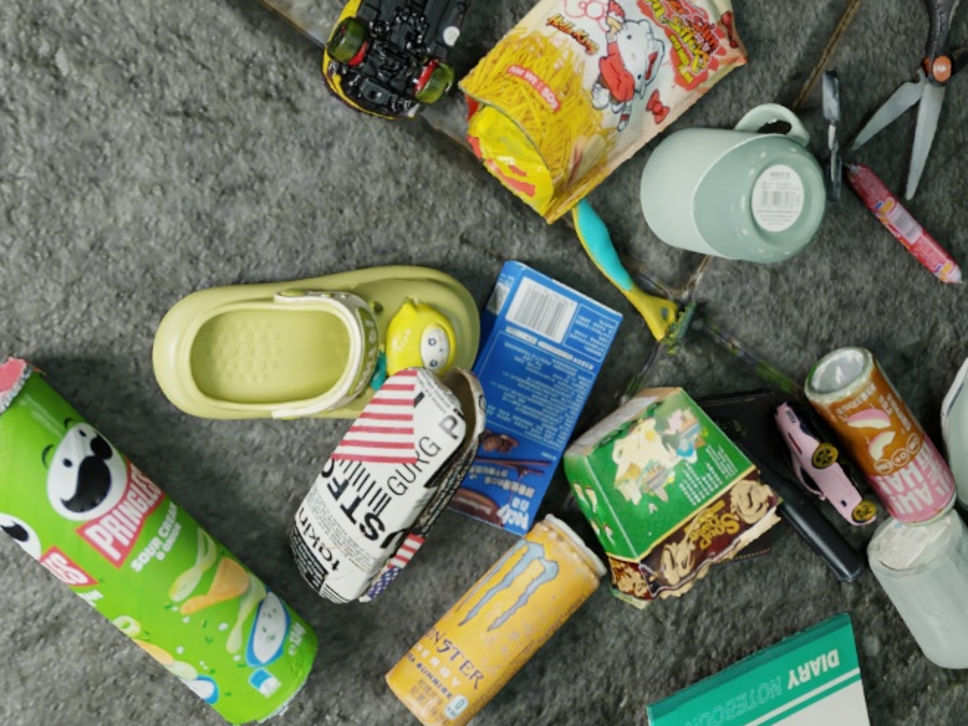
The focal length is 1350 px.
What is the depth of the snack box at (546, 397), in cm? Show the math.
Opposite edges: (566, 286), (467, 516)
Real span across the view ≈ 16.0 cm
Span in pixels = √((566 - 467)² + (516 - 286)²) = 250 px
Distance = focal length × real span / span in pixels = 1350 × 16.0 / 250 = 86.4 cm
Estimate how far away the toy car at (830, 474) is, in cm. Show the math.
Opposite edges: (774, 417), (878, 520)
Real span across the view ≈ 10.6 cm
Span in pixels = √((878 - 774)² + (520 - 417)²) = 146 px
Distance = focal length × real span / span in pixels = 1350 × 10.6 / 146 = 98.0 cm
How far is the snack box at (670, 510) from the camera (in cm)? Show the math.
Opposite edges: (610, 413), (721, 563)
Real span across the view ≈ 12.1 cm
Span in pixels = √((721 - 610)² + (563 - 413)²) = 187 px
Distance = focal length × real span / span in pixels = 1350 × 12.1 / 187 = 87.4 cm
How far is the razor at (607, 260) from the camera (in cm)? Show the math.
Opposite edges: (570, 212), (688, 325)
Real span across the view ≈ 10.7 cm
Span in pixels = √((688 - 570)² + (325 - 212)²) = 163 px
Distance = focal length × real span / span in pixels = 1350 × 10.7 / 163 = 88.6 cm
